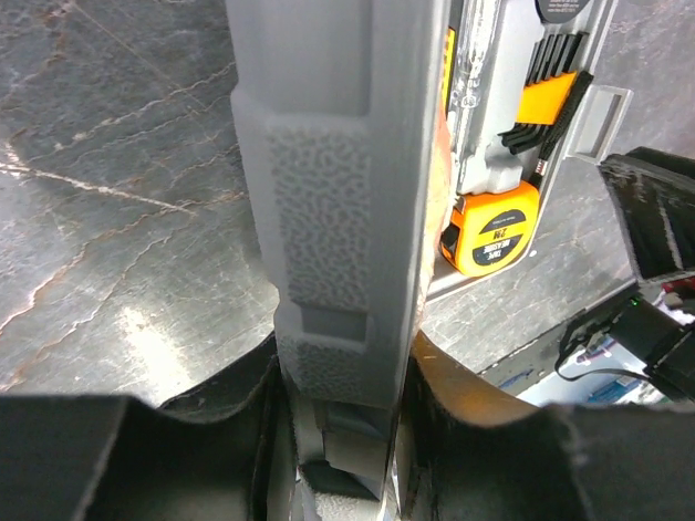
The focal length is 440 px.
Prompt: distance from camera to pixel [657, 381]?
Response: Roughly 48.4 centimeters from the viewpoint.

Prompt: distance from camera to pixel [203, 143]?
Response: 16.4 centimeters, roughly.

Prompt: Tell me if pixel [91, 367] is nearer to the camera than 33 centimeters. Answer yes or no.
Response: yes

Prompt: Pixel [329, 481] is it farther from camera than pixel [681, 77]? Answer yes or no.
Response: no

